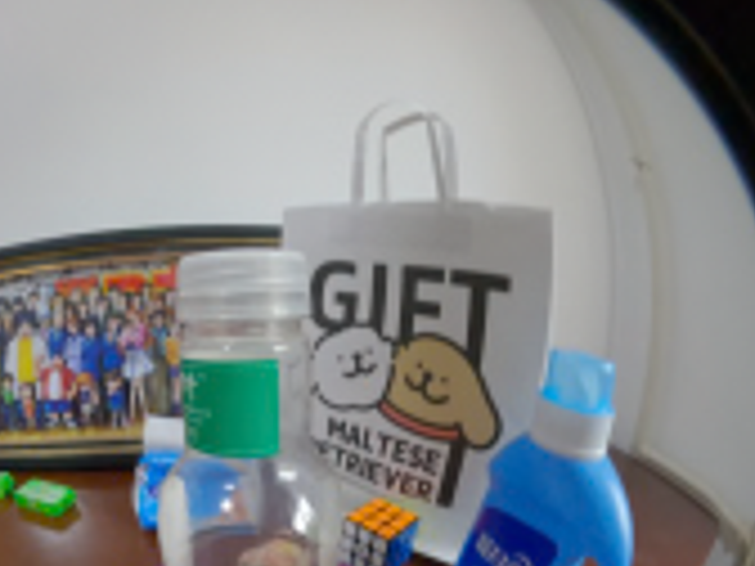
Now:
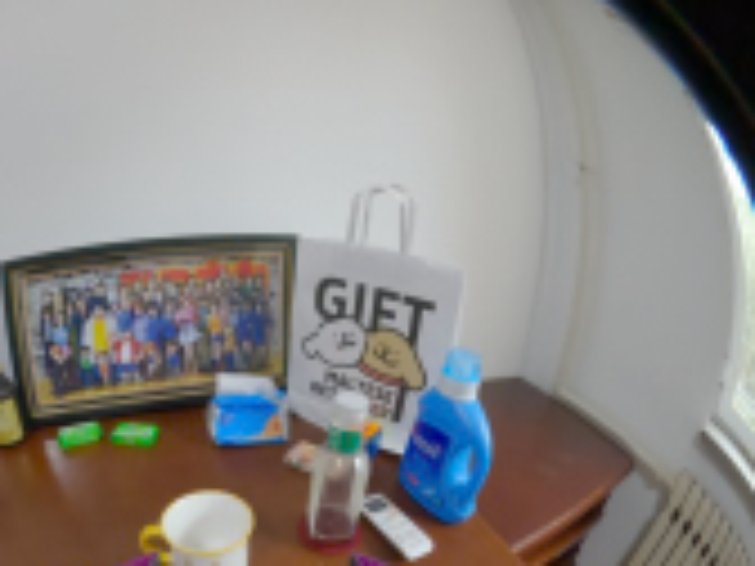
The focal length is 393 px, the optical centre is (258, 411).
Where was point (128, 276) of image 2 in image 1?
[65, 283]
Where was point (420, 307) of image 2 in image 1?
[482, 288]
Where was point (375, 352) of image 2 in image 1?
[407, 381]
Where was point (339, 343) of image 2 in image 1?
[348, 370]
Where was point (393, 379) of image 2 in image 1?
[440, 429]
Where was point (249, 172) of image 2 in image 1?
[232, 153]
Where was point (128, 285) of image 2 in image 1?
[64, 295]
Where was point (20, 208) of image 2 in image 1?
out of view
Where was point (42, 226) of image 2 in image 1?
out of view
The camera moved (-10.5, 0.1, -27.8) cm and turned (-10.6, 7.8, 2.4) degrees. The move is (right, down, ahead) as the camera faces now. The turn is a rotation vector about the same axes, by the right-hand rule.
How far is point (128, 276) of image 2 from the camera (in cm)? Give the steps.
Same point in image 1: (65, 283)
Lens distortion: too large to triangulate
Estimated depth ≈ 69.6 cm
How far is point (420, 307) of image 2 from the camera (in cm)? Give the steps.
Same point in image 1: (482, 288)
Lens distortion: too large to triangulate
Estimated depth ≈ 54.6 cm
